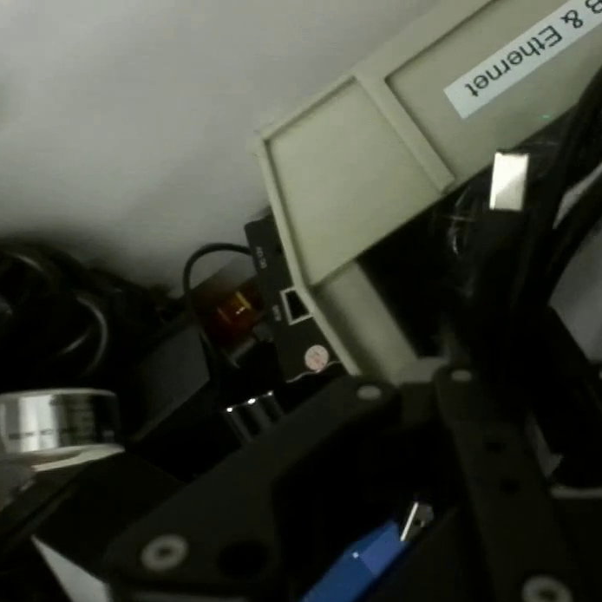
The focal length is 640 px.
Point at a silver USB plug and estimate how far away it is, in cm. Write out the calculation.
Location: (507, 180)
Edge pixels: (505, 211), (511, 153)
Span in the image = √((511 - 505)² + (211 - 153)²) = 58 px
True span ≈ 1.4 cm
Depth = focal length × true span / span in the image = 640 × 1.4 / 58 = 15.4 cm
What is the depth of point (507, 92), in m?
0.18
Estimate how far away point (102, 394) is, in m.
0.24
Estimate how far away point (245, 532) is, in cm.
8.5
